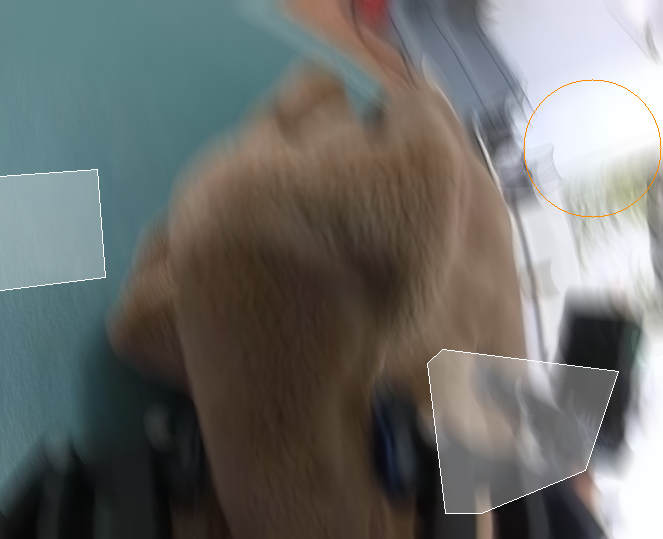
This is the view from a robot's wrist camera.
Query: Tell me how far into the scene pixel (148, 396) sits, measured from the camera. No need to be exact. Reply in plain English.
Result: Along the camera's viewing axis, pixel (148, 396) is 12 centimeters out.
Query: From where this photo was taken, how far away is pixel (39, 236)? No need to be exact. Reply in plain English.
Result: From where the picture was taken, pixel (39, 236) is about 10 centimeters away.
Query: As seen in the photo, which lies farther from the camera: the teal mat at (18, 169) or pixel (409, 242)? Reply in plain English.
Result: From the camera's viewpoint, the farther of the teal mat at (18, 169) and pixel (409, 242) is the teal mat at (18, 169).
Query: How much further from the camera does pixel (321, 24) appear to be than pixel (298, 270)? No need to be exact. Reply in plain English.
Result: From the viewpoint, pixel (321, 24) is farther than pixel (298, 270) by approximately 26 centimeters.
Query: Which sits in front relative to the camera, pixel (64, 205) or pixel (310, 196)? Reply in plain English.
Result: Checking pixel (64, 205) against pixel (310, 196), the one with less depth is pixel (310, 196).
